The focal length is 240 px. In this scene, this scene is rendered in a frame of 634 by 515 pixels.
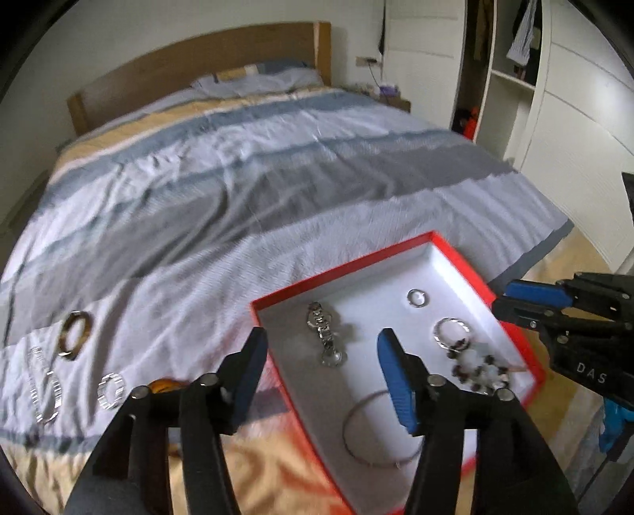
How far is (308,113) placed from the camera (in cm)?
68.7

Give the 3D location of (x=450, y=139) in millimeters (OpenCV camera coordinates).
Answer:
(353, -358, 535)

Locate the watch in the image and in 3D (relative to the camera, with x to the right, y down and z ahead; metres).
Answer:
(324, 333), at (0.002, 0.058, 0.216)

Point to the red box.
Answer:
(337,271)

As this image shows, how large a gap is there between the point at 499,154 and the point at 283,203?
178.5 centimetres

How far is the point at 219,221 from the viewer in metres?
0.317

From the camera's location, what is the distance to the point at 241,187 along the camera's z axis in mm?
372

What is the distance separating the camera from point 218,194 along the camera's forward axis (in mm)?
365

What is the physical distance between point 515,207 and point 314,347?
16.82 inches

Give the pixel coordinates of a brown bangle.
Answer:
(74, 336)

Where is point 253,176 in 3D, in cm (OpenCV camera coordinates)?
(-12.2, -16.5, 39.8)

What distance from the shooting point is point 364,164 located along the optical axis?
0.413m

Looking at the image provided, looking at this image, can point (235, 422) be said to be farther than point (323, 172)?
No

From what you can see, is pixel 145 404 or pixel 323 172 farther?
pixel 323 172

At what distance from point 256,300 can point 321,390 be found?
0.092 metres

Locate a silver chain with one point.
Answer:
[46,390]

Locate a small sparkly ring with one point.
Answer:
[111, 390]

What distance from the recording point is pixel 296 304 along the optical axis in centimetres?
22.1

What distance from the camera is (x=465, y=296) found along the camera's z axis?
23.0 cm

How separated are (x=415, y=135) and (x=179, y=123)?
0.912 m

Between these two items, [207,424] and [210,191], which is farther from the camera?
[210,191]

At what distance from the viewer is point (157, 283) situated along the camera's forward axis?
24.6 cm
